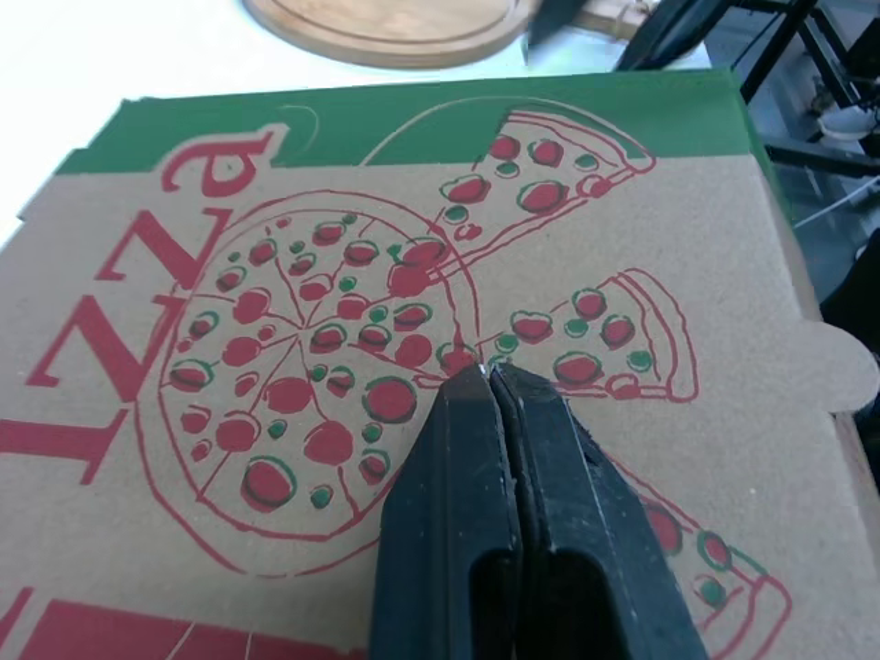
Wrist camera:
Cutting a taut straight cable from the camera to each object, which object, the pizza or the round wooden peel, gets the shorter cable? The pizza
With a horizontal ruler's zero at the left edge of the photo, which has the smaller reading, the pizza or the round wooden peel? The round wooden peel
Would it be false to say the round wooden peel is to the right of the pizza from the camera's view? Yes
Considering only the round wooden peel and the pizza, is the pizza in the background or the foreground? The foreground
